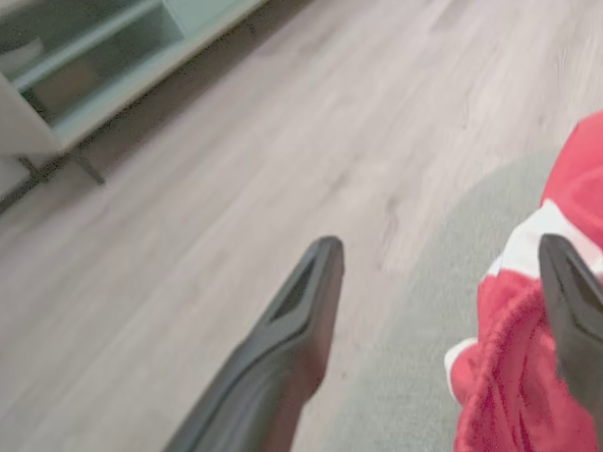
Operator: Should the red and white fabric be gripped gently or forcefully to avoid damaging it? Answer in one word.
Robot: Gently
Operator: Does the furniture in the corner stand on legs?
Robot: Yes, it is raised off the floor on thin dark legs.
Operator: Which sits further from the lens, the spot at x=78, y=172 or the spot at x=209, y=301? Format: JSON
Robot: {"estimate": "spot at x=78, y=172"}
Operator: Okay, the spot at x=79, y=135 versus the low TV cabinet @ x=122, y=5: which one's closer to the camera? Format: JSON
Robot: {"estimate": "spot at x=79, y=135"}
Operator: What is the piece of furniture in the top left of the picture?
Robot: It is a low, pale cabinet with open shelves.
